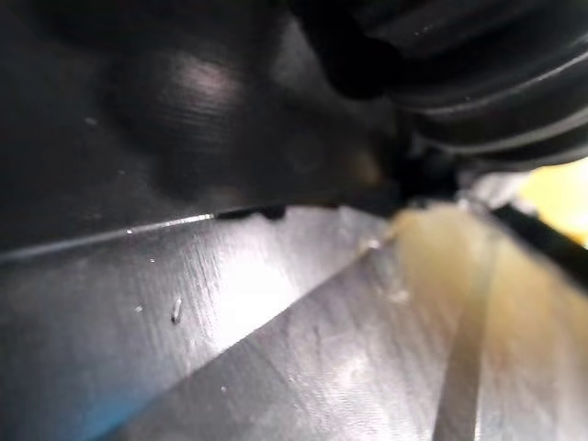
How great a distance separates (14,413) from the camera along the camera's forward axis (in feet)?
0.219
